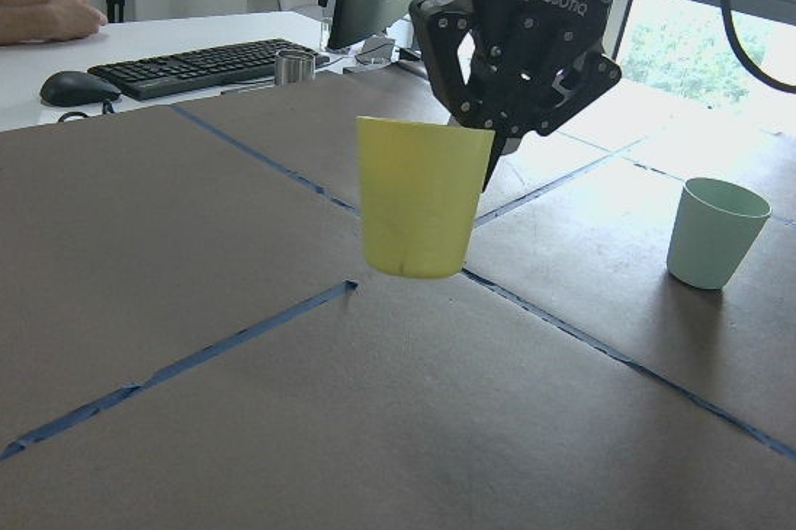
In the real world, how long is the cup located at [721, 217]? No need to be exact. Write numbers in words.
Four inches.
